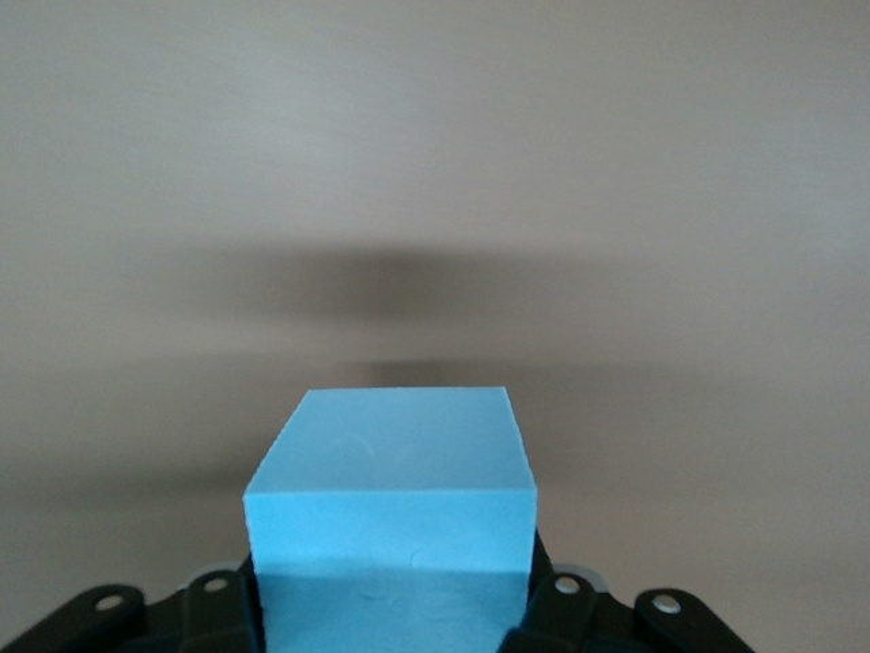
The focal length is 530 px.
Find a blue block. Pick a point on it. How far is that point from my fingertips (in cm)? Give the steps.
Where the fingertips would meet: at (406, 531), depth ≈ 16.4 cm
Blue block: at (390, 499), depth ≈ 10.8 cm
Forward = object depth − fingertip depth = 10.8 − 16.4 = -5.6 cm
Right of the fingertips ≈ 0.0 cm
Down from the fingertips ≈ -2.8 cm
Total distance = √(forward² + right² + down²) = √((-5.6)² + 0.0² + (-2.8)²) = 6.3 cm
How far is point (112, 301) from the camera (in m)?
0.208
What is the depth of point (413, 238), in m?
0.219
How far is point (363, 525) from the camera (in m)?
0.109
